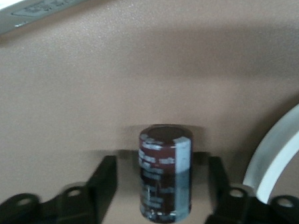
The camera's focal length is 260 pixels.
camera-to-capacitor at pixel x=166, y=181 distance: 0.128 m
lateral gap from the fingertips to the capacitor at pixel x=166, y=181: 0.005 m right
